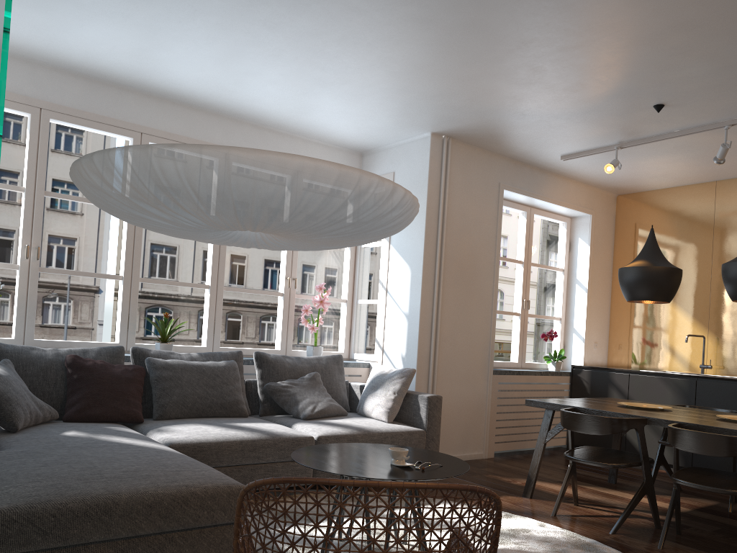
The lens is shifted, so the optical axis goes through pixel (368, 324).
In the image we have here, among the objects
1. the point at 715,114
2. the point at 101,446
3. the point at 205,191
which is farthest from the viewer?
the point at 715,114

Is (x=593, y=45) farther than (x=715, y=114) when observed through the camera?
No

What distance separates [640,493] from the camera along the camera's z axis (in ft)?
12.4

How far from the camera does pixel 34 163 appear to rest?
436cm

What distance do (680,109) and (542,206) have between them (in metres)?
2.09

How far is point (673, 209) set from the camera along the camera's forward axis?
657cm

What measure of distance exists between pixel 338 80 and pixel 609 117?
2.03m

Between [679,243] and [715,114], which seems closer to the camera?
[715,114]

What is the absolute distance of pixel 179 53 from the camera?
4.10 metres

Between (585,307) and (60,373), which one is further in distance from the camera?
(585,307)

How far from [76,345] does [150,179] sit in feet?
9.15

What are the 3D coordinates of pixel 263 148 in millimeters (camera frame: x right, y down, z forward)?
(-901, -1500, 5436)

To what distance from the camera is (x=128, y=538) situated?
236 cm

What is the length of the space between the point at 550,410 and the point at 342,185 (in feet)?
9.14

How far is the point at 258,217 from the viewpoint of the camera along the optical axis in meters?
2.36

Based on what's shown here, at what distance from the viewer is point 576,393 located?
6535 millimetres

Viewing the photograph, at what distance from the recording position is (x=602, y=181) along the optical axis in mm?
6521

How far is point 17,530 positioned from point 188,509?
1.94 ft

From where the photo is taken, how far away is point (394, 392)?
15.5 feet

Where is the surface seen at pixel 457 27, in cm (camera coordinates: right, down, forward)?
(49, -164, 352)

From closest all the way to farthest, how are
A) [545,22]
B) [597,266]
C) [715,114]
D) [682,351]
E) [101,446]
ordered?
[101,446] < [545,22] < [715,114] < [682,351] < [597,266]

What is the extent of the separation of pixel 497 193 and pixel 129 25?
340 centimetres

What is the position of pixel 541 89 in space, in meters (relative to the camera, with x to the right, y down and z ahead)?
(1.17, -1.59, 4.30)
